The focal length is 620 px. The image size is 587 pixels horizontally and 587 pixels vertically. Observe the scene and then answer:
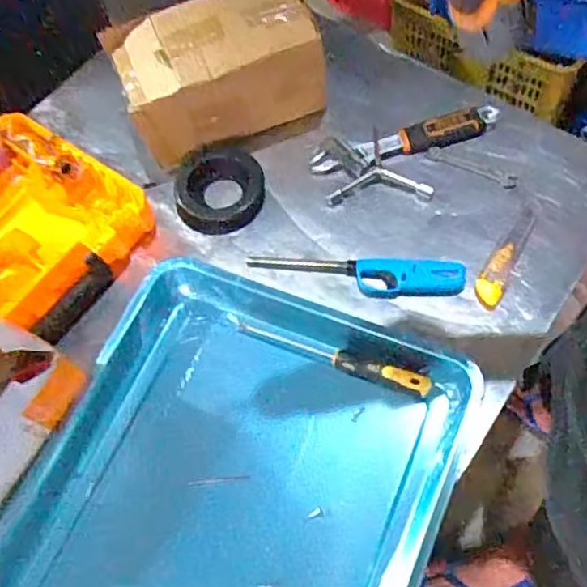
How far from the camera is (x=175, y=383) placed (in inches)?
28.23

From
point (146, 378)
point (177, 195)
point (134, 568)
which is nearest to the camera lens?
point (134, 568)

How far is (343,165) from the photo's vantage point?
809 mm

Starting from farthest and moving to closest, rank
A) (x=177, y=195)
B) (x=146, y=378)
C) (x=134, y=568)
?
1. (x=177, y=195)
2. (x=146, y=378)
3. (x=134, y=568)

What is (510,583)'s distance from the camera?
118.6 cm

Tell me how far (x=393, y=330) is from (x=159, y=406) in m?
0.274

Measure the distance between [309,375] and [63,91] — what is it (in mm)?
565

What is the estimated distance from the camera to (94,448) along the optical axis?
0.673 metres

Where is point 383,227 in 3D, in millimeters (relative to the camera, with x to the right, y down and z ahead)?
(113, -81, 770)

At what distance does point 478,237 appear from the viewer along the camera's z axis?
75.5 cm

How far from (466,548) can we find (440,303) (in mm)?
714

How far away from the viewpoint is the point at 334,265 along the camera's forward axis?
76.0cm

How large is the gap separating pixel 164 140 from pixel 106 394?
1.056 ft

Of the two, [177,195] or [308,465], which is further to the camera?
[177,195]

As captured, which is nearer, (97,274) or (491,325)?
(491,325)

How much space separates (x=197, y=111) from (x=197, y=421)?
1.217 feet

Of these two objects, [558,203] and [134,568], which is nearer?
[134,568]

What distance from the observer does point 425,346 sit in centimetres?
65.2

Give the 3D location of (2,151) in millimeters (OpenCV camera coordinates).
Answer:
(-362, -177, 843)

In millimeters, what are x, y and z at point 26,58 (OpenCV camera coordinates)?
(-457, -406, 1162)

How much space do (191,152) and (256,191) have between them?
101mm

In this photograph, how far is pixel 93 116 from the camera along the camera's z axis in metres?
0.926

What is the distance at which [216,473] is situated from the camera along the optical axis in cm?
67.1
